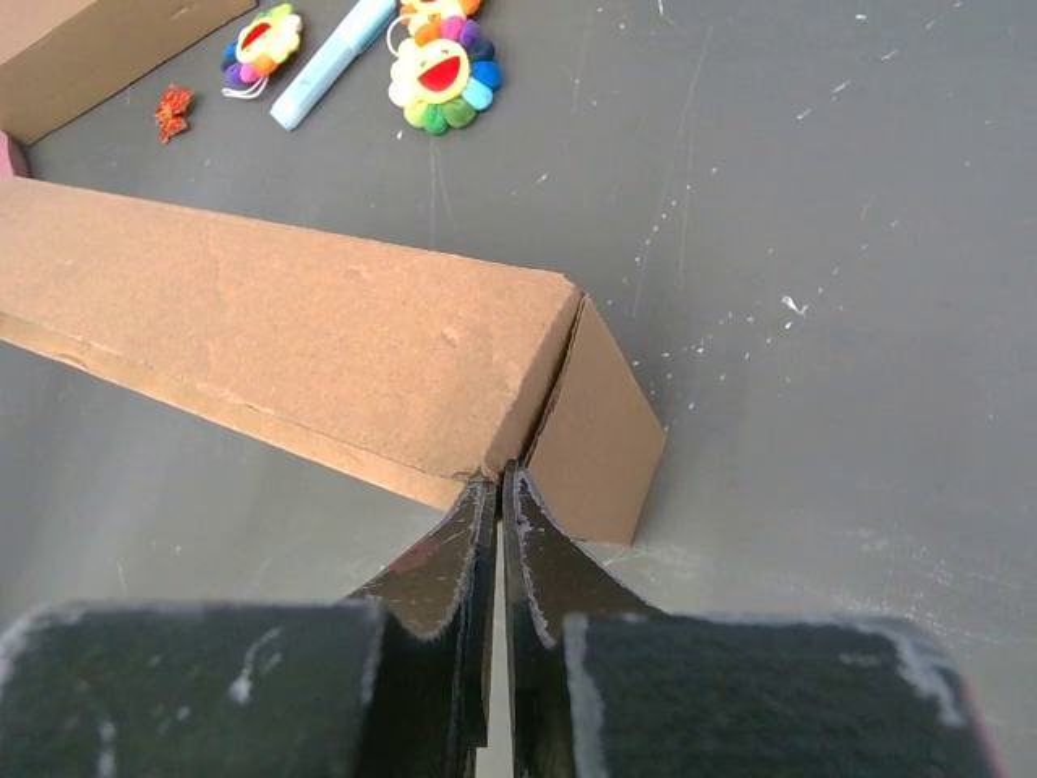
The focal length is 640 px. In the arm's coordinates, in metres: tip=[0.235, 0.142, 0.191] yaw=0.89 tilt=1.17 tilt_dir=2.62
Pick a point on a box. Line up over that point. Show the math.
Box: at (409, 368)
Where the gripper would land: (598, 514)
Gap right in the image ≈ -0.027 m
Gap up in the image ≈ 0.031 m
Image right, in the arm's axes = (cos(yaw), sin(yaw)) = (cos(0.89), sin(0.89)) = (0.629, 0.777)
Image up, in the arm's axes = (-sin(yaw), cos(yaw)) = (-0.777, 0.629)
Move = gap right * image right + gap up * image up = -0.027 * (0.629, 0.777) + 0.031 * (-0.777, 0.629) = (-0.041, -0.001) m
New position = tip + move = (0.235, 0.142) + (-0.041, -0.001) = (0.194, 0.141) m
Length of the move = sqrt((-0.041)^2 + (-0.001)^2) = 0.041 m
Already lined up (within 0.02 m)? 0.041 >= 0.02, so no
